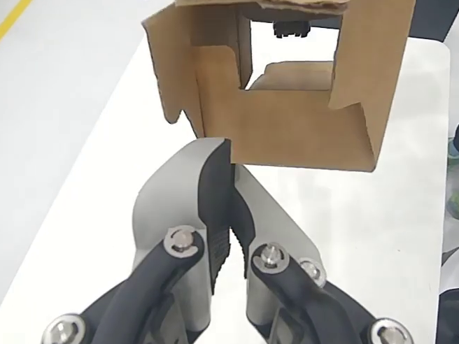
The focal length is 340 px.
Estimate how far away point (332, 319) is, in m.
0.077
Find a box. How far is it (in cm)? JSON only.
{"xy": [304, 115], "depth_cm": 14.5}
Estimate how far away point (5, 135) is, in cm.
152.9
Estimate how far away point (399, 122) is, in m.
0.532
